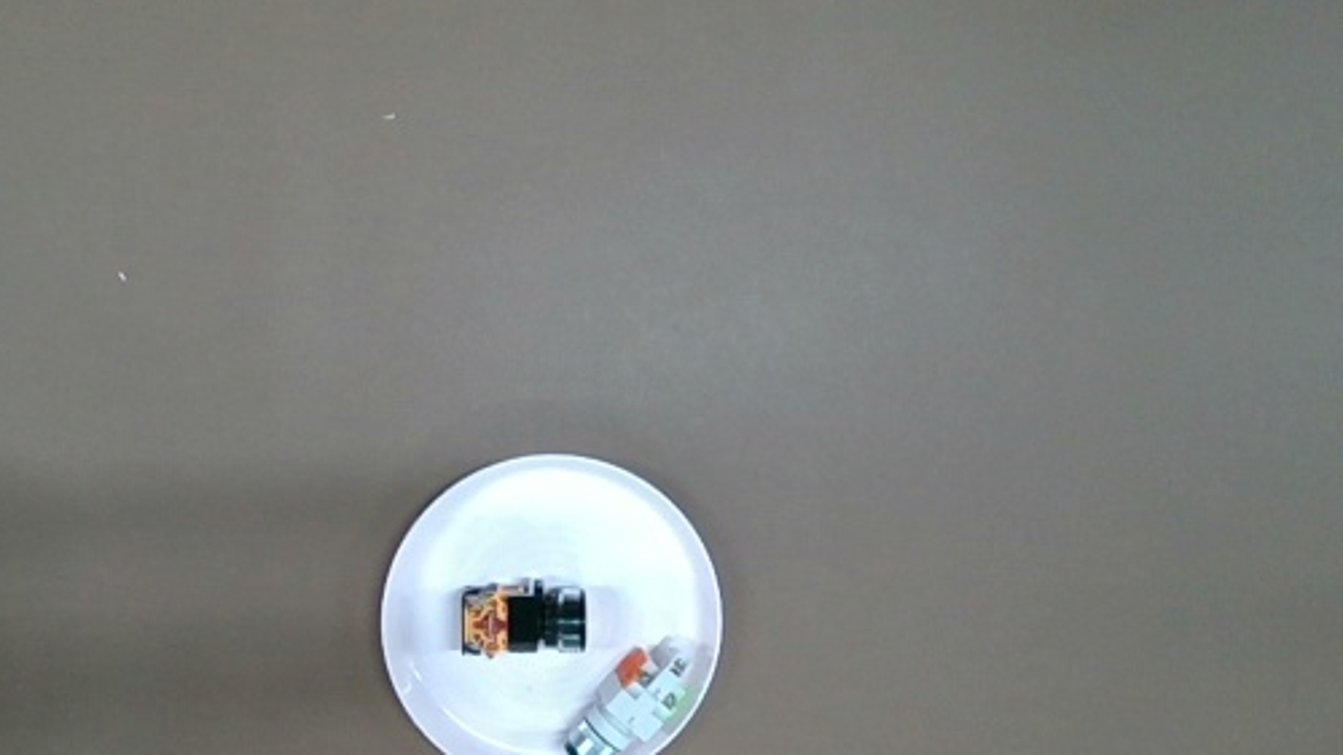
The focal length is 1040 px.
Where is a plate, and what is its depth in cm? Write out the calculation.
Location: (570, 519)
Opposite edges: (382, 622), (721, 622)
Size in the image = 721 − 382 = 339 px
True size ≈ 18.5 cm
Depth = focal length × true size ÷ size in the image = 1040 × 18.5 ÷ 339 = 56.8 cm
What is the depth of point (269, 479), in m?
0.571
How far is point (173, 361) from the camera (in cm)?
56.5
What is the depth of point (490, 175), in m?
0.560
